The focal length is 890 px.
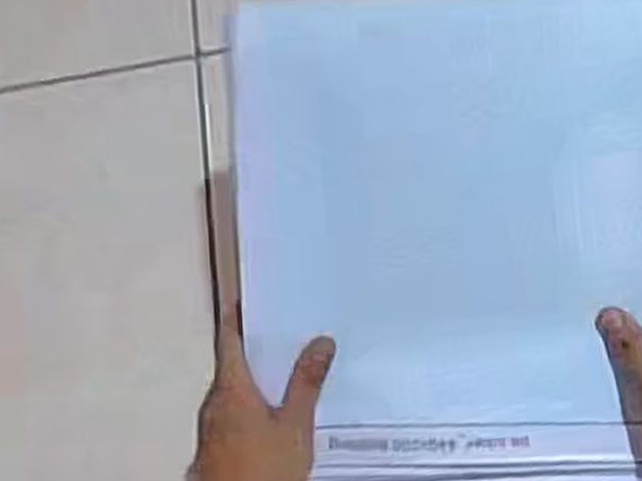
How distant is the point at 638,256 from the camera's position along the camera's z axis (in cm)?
53.6

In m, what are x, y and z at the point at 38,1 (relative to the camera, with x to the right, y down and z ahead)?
(-0.275, -0.240, 0.976)

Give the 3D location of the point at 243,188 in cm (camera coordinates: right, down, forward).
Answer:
(-4.4, -3.1, 56.9)

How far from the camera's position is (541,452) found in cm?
54.3

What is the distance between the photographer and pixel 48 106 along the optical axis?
30.97 inches

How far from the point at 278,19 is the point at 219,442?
26.0 cm

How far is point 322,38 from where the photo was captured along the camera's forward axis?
1.887 ft

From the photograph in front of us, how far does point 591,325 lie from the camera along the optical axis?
0.547 m

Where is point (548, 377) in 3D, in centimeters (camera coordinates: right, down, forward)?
(14.7, 8.9, 55.4)

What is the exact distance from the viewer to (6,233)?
757mm

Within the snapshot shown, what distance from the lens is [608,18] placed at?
0.539 metres

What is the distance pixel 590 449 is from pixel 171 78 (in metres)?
0.463

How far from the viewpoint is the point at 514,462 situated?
1.800 ft

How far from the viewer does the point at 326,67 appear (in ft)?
1.892
